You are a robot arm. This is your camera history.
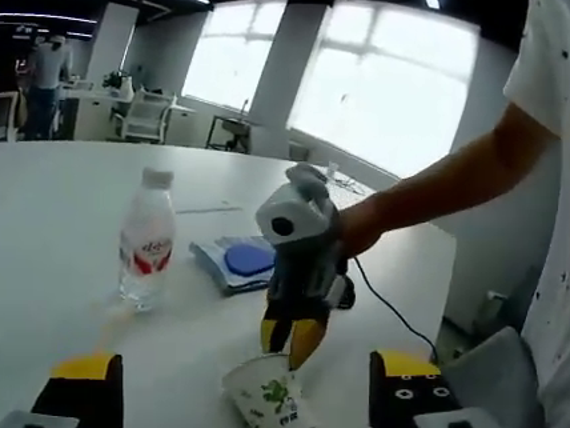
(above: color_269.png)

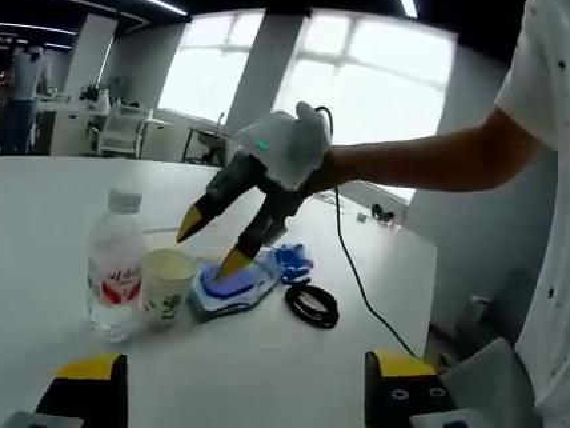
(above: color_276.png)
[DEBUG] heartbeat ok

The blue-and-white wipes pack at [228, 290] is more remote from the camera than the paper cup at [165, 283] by 14 centimeters.
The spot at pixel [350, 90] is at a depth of 263 centimeters.
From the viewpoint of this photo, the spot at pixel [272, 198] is 30 centimeters away.
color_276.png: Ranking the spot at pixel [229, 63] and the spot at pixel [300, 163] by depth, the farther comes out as the spot at pixel [229, 63].
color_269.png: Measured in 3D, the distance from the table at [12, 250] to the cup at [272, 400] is 40 centimeters.
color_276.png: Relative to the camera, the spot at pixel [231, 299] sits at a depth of 41 centimeters.
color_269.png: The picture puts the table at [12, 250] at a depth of 26 centimeters.
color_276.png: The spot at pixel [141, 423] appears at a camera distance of 17 centimeters.
